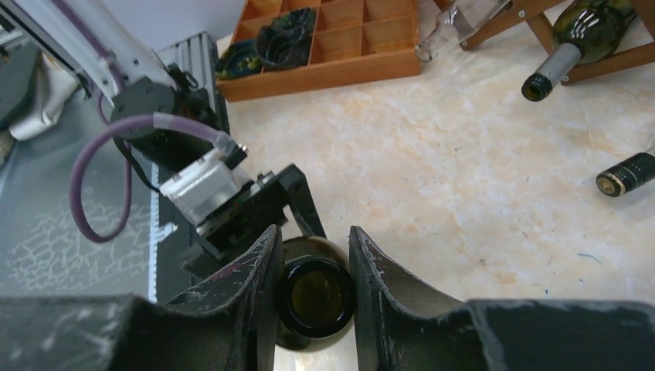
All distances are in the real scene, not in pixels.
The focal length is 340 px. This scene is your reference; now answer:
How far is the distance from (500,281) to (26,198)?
813 millimetres

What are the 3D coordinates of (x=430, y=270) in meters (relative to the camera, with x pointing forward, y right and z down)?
(0.376, 0.116, 0.093)

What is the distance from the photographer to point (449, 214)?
15.84 inches

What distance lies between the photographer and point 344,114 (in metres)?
0.530

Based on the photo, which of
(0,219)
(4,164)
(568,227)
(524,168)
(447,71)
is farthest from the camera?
(4,164)

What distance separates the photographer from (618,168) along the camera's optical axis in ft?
1.093

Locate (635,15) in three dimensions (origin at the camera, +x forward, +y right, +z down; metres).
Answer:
(0.359, 0.333, -0.187)

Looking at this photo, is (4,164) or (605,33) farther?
(4,164)

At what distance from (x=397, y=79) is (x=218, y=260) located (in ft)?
1.328

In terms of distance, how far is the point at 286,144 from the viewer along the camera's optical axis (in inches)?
20.89

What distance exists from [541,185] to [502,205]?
5.2cm

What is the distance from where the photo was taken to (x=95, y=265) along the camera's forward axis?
0.499 metres

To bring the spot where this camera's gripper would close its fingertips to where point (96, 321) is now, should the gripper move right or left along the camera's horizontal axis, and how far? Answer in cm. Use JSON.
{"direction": "left", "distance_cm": 1.9}

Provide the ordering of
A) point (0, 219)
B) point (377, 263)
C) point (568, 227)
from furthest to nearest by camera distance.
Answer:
point (0, 219) > point (568, 227) > point (377, 263)

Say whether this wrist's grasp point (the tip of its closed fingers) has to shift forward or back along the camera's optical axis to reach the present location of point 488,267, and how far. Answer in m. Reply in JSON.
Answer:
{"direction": "forward", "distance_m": 0.211}

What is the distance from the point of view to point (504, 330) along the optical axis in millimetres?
32

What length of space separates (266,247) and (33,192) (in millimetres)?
753

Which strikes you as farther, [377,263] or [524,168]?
[524,168]

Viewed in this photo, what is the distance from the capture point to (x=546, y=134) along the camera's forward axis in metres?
0.421

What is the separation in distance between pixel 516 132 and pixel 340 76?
0.902ft

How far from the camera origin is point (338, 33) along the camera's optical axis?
572 mm

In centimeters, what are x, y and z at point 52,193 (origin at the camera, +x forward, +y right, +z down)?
(61.5, -51.2, 1.1)

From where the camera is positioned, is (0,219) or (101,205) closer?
(101,205)

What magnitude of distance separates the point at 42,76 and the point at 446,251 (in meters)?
0.992

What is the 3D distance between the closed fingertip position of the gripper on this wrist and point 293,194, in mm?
142

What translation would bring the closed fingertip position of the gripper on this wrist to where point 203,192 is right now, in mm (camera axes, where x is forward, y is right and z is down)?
(77, -80, -18)

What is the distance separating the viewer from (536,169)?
0.402 meters
